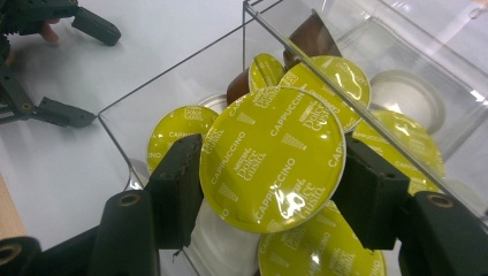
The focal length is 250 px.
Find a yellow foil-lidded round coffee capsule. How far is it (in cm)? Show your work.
Pixel: (273, 156)
Edges: (200, 159), (344, 159)
Size in the image = 344 − 200 = 144 px
Actual size ≈ 4.5 cm
Depth = focal length × actual size / size in the image = 250 × 4.5 / 144 = 7.8 cm
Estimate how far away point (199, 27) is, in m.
0.280
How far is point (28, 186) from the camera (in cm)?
20.8
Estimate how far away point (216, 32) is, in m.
0.277
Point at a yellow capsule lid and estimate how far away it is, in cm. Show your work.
Pixel: (189, 121)
Edges: (147, 151), (209, 109)
Size in the image = √((209 − 147)² + (151 − 109)²) = 75 px
Actual size ≈ 4.1 cm
Depth = focal length × actual size / size in the image = 250 × 4.1 / 75 = 13.7 cm
